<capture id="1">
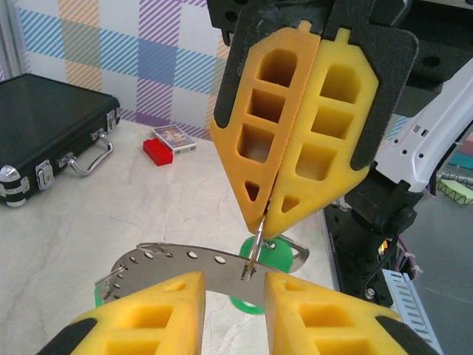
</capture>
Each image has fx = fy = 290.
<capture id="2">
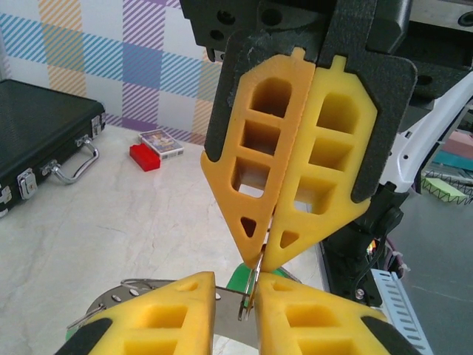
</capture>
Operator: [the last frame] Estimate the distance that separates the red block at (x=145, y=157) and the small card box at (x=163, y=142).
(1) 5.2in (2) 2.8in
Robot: (2) 2.8in
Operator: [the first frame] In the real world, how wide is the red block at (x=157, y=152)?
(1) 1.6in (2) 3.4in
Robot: (1) 1.6in
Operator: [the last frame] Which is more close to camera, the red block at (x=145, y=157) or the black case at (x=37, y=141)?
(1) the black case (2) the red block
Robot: (1) the black case
